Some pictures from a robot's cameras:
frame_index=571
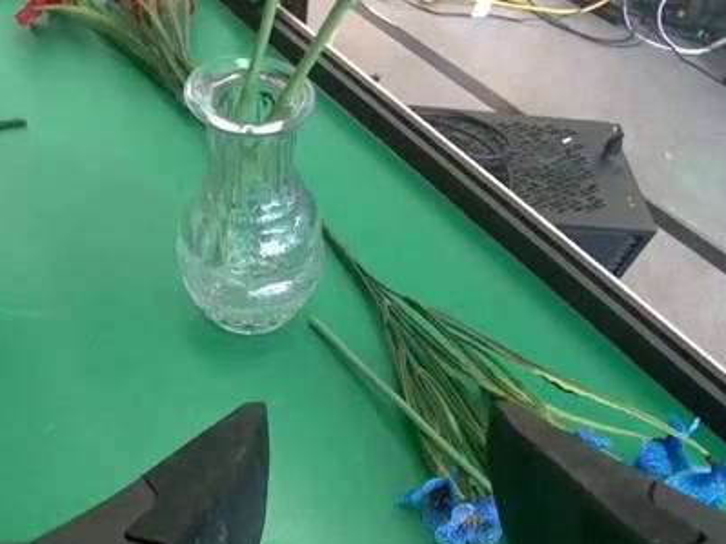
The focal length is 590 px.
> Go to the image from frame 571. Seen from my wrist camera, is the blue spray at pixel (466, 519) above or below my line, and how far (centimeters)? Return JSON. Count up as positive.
{"up_cm": -10.9}
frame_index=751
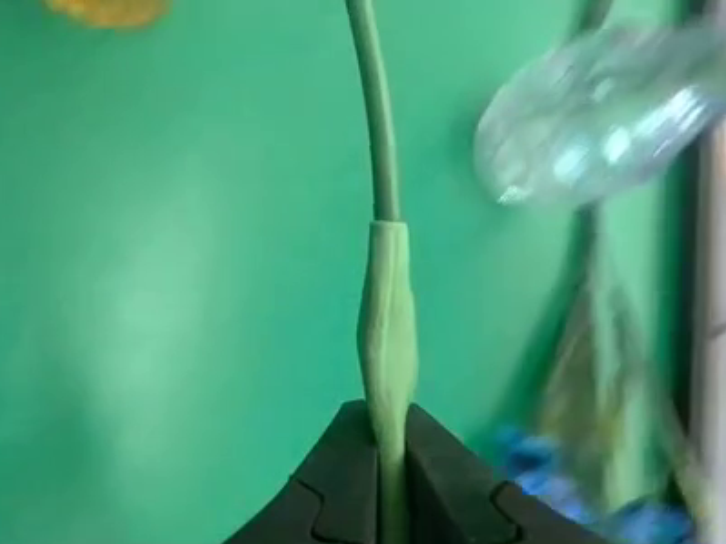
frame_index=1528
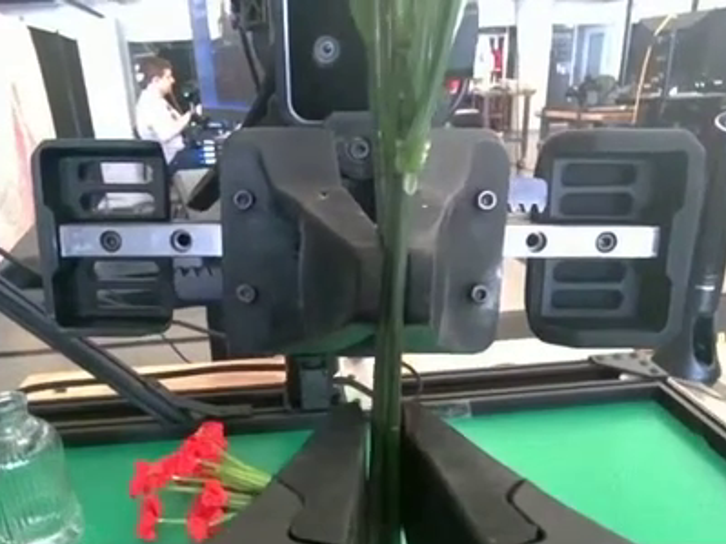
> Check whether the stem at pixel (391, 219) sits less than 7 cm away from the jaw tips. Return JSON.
{"result": true}
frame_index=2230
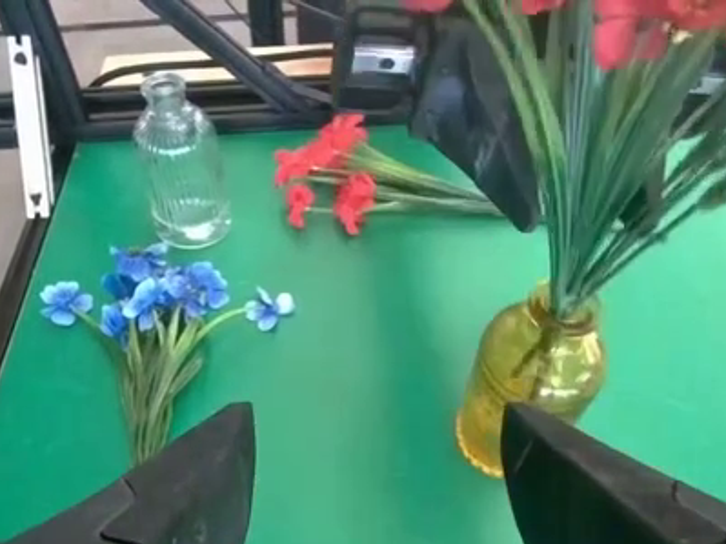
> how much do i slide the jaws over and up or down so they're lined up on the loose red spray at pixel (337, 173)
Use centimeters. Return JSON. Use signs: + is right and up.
{"right_cm": -0.3, "up_cm": 0.5}
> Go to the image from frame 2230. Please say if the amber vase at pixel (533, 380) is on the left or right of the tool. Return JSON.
{"result": "right"}
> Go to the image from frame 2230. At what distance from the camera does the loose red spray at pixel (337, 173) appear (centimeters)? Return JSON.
{"result_cm": 49.7}
